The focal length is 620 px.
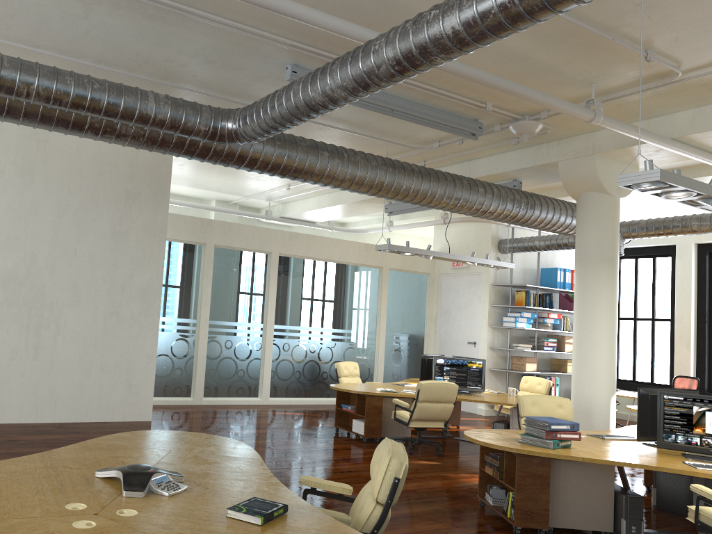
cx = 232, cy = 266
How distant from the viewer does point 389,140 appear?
903 cm

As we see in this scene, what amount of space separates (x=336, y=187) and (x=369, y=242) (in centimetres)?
1022

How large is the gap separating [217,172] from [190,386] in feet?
13.5

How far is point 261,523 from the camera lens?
280 centimetres

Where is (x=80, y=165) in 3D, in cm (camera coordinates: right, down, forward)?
(-224, -149, 907)

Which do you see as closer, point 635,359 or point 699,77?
point 699,77

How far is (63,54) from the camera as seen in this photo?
6845mm

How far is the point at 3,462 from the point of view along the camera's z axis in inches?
141

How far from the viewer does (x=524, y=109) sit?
295 inches

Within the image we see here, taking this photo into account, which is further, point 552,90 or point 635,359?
point 635,359

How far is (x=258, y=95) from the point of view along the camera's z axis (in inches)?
302

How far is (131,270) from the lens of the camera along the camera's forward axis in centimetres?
938

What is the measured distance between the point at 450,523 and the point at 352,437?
3854mm

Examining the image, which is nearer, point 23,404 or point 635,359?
point 23,404

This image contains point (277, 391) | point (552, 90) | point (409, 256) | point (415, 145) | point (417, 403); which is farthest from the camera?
point (409, 256)

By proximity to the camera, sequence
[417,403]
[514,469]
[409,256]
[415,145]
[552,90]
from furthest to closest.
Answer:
[409,256]
[415,145]
[417,403]
[552,90]
[514,469]

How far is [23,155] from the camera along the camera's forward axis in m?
8.69

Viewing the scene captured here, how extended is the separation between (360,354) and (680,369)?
6722 mm

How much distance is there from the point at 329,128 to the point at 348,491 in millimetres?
5967

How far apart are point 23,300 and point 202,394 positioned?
4.23 m

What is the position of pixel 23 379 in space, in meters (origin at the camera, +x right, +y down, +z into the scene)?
(-2.91, 1.56, 8.58)

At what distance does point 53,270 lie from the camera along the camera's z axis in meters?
8.83

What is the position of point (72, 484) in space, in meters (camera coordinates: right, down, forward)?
(-0.84, 1.14, 3.25)
